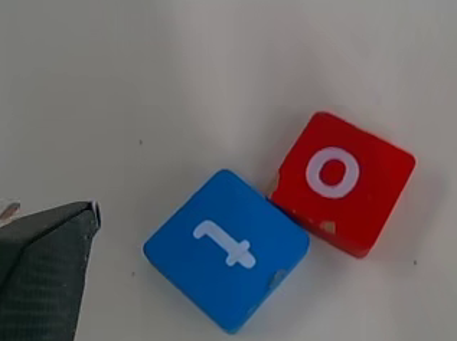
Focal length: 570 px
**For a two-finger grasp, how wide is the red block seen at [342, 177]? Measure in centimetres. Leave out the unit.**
3.3

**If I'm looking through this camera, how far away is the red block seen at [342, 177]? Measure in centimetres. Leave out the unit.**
15.9

